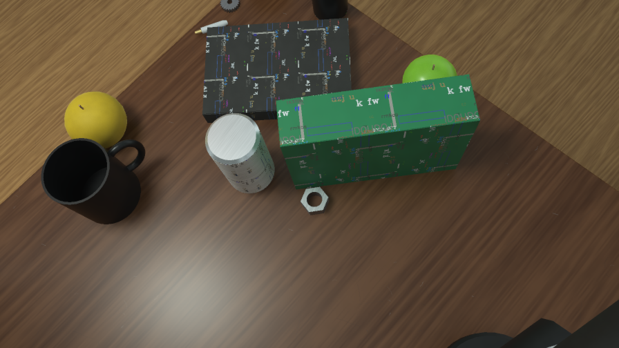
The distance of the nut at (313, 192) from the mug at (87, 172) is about 318 millimeters.
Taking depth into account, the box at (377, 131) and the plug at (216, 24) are 370 millimeters apart.
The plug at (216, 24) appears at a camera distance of 810 millimeters.
